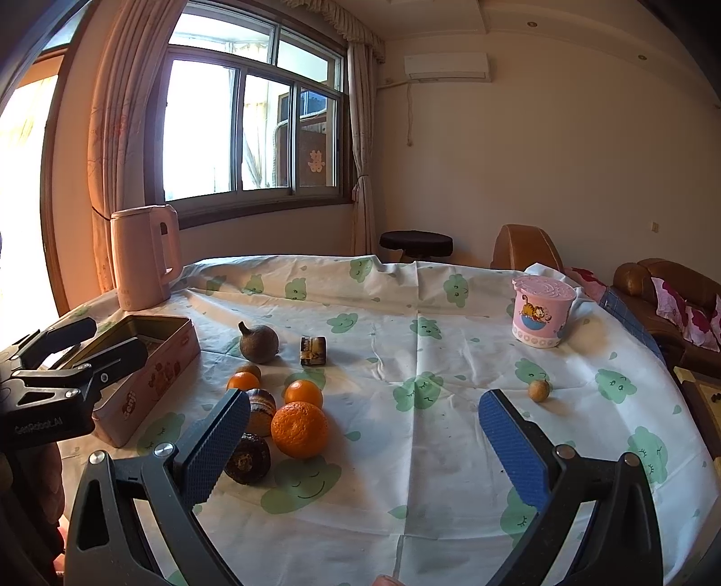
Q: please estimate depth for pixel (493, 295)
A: 44.6 centimetres.
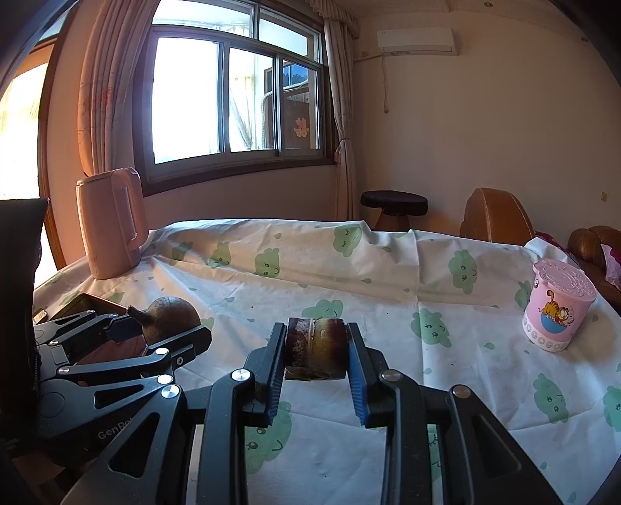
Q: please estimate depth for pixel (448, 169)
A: 187.2 centimetres.
